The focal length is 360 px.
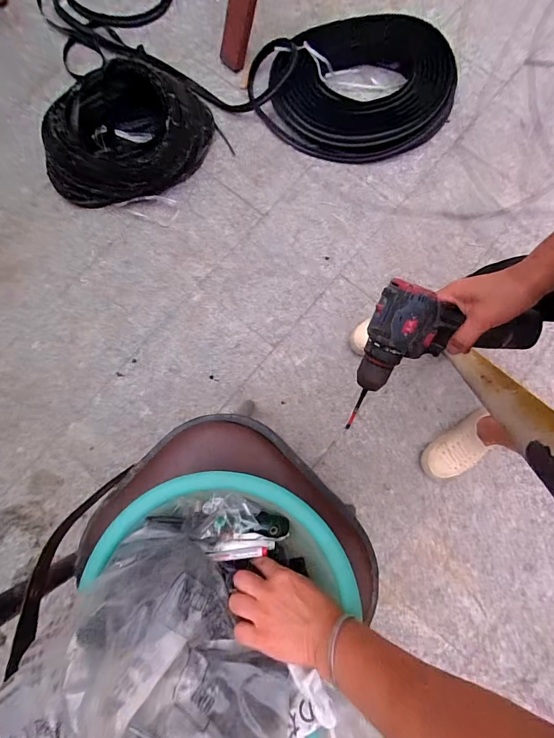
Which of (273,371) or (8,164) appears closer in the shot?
(273,371)

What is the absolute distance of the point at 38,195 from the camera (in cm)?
114.6

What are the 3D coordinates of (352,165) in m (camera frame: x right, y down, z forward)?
(0.235, -0.634, 1.112)

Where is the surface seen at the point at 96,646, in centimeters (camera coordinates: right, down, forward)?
(-16.6, 25.5, 32.7)

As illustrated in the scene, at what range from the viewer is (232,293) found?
1.05 m

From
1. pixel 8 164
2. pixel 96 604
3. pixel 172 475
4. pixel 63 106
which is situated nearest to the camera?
pixel 96 604

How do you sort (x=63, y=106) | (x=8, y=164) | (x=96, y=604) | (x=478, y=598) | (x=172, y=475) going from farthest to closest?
(x=8, y=164), (x=63, y=106), (x=478, y=598), (x=172, y=475), (x=96, y=604)

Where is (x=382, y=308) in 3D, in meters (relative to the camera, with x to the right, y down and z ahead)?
(0.124, -0.071, 0.416)

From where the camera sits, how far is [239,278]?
3.472ft

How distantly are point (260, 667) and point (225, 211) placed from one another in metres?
1.10

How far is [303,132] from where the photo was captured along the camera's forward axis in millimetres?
1120

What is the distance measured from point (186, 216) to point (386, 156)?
649 mm

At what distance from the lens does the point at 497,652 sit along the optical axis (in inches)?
34.30

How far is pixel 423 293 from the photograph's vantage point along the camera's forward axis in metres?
0.39

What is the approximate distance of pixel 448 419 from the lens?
97.9 centimetres

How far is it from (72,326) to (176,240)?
0.40 metres

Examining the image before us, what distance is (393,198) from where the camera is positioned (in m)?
1.11

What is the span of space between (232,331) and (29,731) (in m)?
0.83

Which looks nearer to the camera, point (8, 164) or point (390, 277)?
point (390, 277)

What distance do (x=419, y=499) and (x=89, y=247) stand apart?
47.31 inches

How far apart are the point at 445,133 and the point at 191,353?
1085 millimetres

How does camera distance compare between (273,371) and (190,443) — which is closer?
(190,443)

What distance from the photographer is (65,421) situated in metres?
1.00
